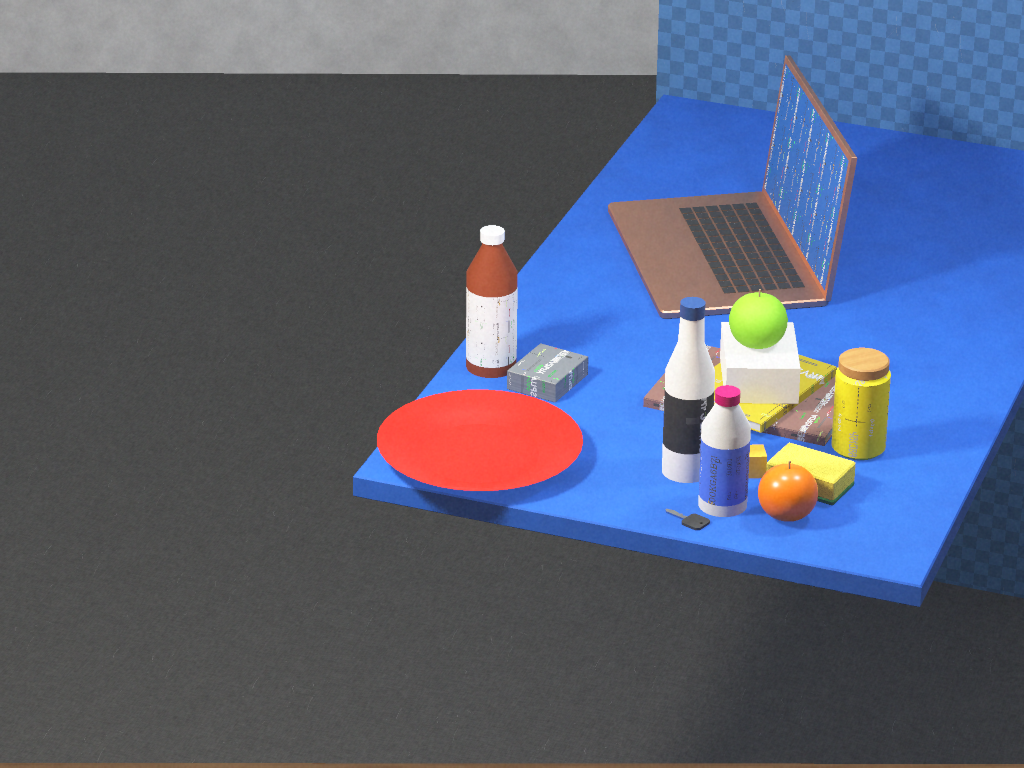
Prompt: Farther one, the box @ (547, 372) or the spot at (902, 67)?
[A] the box @ (547, 372)
[B] the spot at (902, 67)
Response: [B]

Prompt: Where along the depth axis is the bottle @ (491, 308), counting from the camera?
[A] 6.6 meters
[B] 9.8 meters
[C] 4.5 meters
Response: [C]

Prompt: Give me the range from the camera to the plate @ (479, 440).
[A] 9.5 meters
[B] 4.4 meters
[C] 6.5 meters
Response: [B]

